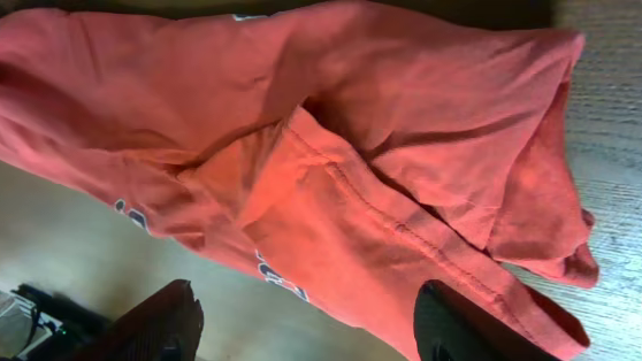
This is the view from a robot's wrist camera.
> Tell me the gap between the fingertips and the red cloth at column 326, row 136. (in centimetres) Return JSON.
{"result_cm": 9.7}
